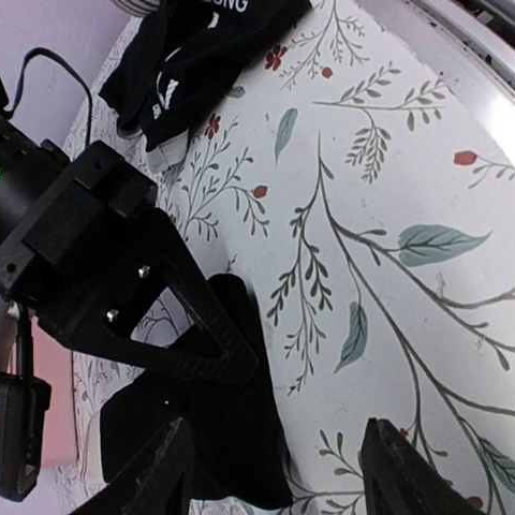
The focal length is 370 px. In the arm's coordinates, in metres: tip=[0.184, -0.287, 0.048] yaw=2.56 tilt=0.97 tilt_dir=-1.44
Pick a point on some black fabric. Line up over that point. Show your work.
Black fabric: at (238, 437)
Where the gripper would land: (363, 411)
Offset right in the image ≈ -0.058 m
Offset up in the image ≈ -0.018 m
Image right, in the arm's axes = (cos(yaw), sin(yaw)) = (cos(2.56), sin(2.56)) = (-0.836, 0.549)
Image up, in the arm's axes = (-sin(yaw), cos(yaw)) = (-0.549, -0.836)
Move = offset right × image right + offset up × image up = -0.058 × (-0.836, 0.549) + (-0.018) × (-0.549, -0.836) = (0.058, -0.017) m
Goal = tip + move = (0.184, -0.287) + (0.058, -0.017) = (0.242, -0.304) m
Length of the move = √(0.058² + (-0.017)²) = 0.060 m
Lined up to begin with (within 0.02 m)? 0.060 ≥ 0.02, so no
